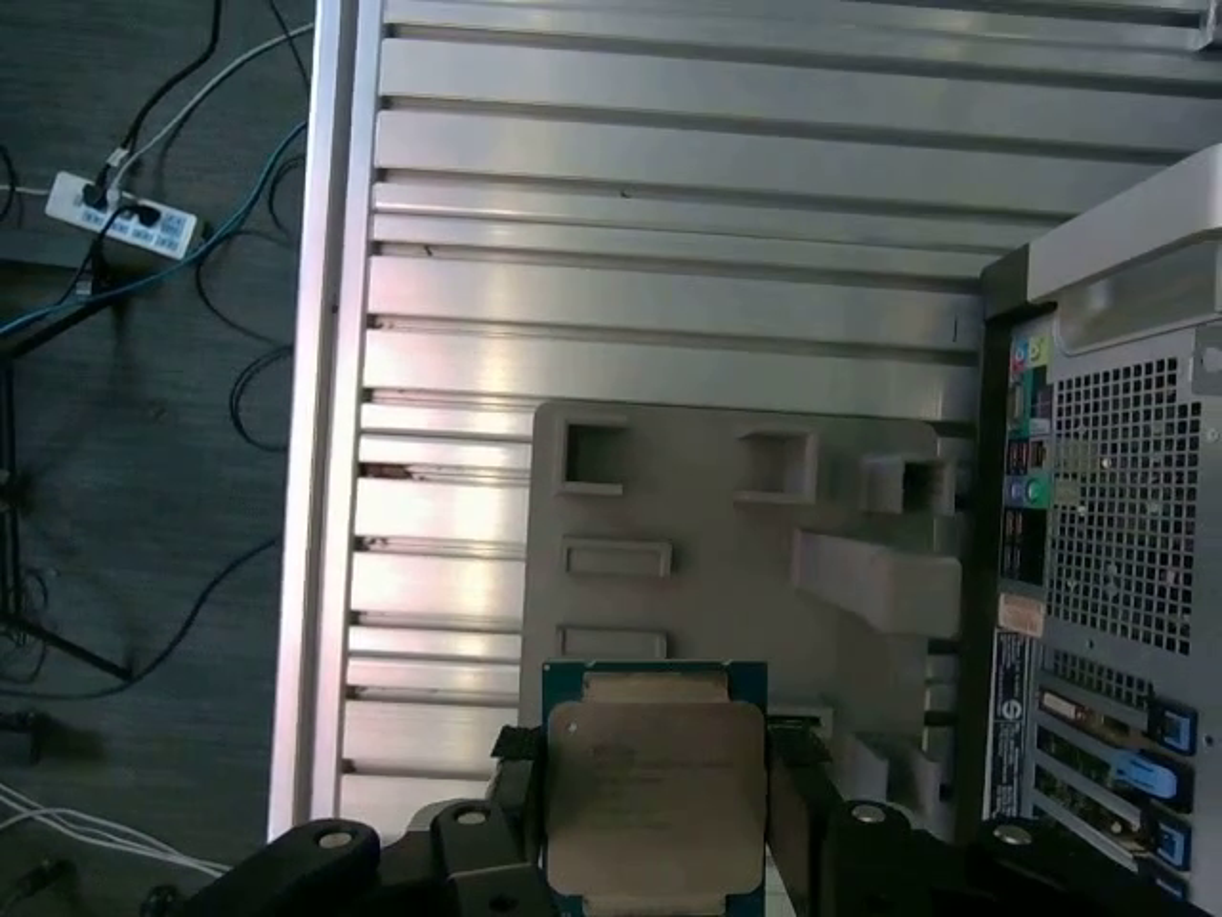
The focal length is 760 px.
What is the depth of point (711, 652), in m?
0.401
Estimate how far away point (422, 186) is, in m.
0.408
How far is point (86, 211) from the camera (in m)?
1.179
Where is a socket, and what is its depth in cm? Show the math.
Location: (172, 234)
Endpoints: (49, 192), (191, 239)
Size in the image = √((191 − 49)² + (239 − 192)²) = 150 px
True size ≈ 23.2 cm
Depth = focal length × true size / size in the image = 760 × 23.2 / 150 = 117.5 cm
